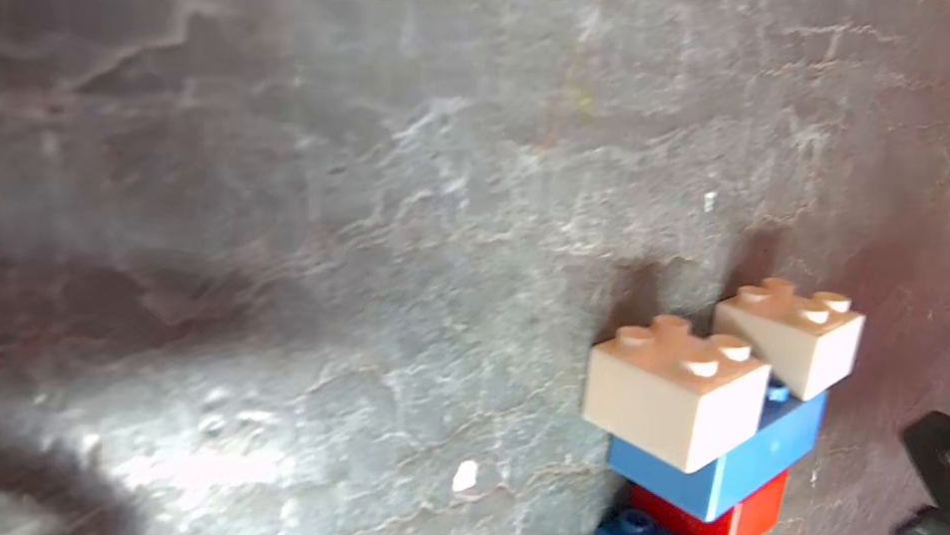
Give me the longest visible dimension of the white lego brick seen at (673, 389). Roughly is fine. I'd say 4 cm.
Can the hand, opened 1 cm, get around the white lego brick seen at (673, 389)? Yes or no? no
